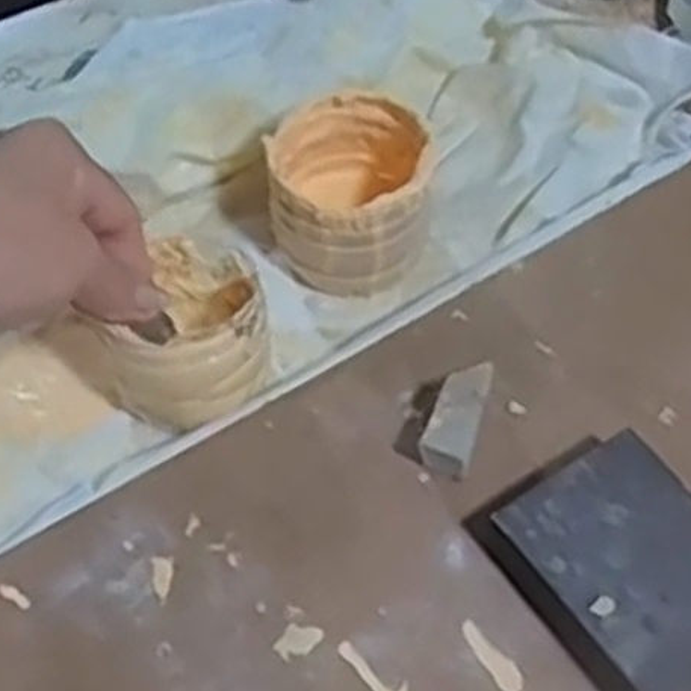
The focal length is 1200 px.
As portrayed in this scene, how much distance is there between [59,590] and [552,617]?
184 mm

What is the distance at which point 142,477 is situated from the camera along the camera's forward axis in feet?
1.592

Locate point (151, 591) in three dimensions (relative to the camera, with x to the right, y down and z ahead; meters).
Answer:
(-0.073, 0.092, 0.454)

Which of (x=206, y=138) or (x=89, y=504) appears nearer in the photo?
(x=89, y=504)

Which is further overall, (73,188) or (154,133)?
(154,133)

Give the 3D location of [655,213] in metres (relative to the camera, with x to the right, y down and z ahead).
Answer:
(0.143, -0.061, 0.551)

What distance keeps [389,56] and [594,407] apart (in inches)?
7.86

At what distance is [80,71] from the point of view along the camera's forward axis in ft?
2.058

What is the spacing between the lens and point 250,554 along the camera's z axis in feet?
1.511

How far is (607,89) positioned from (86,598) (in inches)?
14.03

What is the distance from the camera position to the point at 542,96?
59.7 centimetres

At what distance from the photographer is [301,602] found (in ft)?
1.476

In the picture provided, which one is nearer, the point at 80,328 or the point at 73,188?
the point at 73,188

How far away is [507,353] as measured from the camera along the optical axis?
51.3 centimetres

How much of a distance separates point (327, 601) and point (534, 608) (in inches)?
3.05

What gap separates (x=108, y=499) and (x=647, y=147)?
1.017 ft

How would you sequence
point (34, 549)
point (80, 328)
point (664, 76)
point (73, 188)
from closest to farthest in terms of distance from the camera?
point (73, 188) < point (34, 549) < point (80, 328) < point (664, 76)

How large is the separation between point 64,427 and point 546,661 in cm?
22.2

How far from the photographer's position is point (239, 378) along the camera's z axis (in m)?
0.487

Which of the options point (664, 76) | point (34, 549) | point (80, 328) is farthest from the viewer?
point (664, 76)

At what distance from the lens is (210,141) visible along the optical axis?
1.873ft

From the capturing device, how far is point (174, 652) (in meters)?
0.440

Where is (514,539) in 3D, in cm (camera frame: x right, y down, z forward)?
(6.2, 7.1, 44.1)
